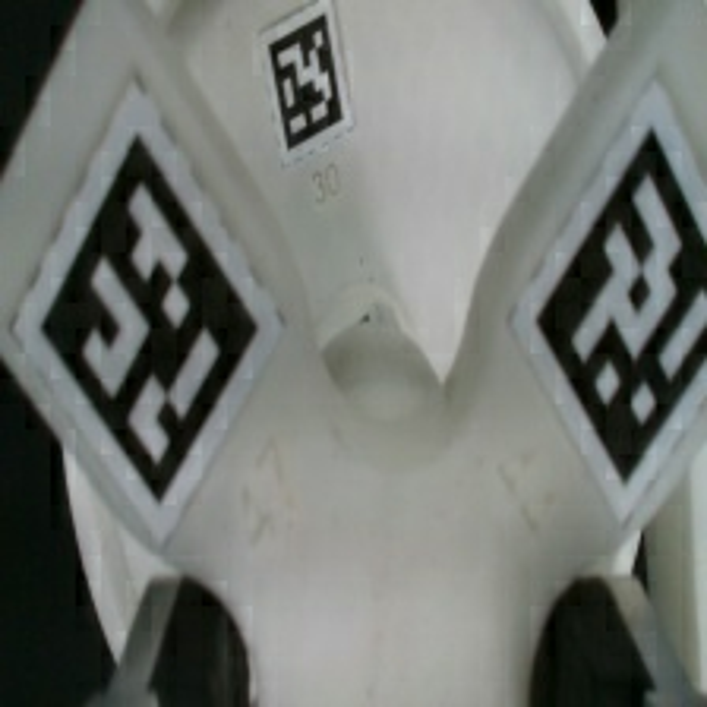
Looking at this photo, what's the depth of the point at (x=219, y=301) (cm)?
6.4 centimeters

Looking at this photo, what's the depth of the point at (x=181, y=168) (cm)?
6.1 centimeters

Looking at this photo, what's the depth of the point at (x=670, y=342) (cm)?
6.6 centimeters

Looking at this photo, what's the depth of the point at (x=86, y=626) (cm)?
19.4 centimeters

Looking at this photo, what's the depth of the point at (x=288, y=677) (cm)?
7.7 centimeters

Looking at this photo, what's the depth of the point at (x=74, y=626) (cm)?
19.3 centimeters

